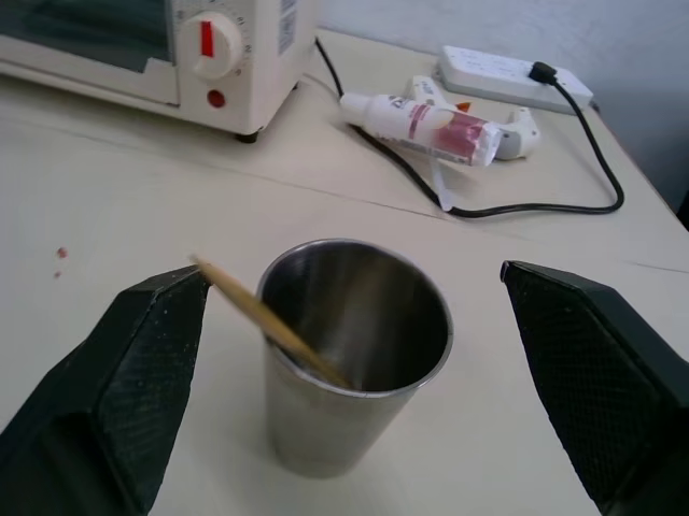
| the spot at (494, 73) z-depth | 509 mm |
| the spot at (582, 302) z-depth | 71 mm |
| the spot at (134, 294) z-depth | 73 mm |
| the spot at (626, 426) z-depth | 62 mm |
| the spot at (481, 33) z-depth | 583 mm |
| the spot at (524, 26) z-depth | 573 mm |
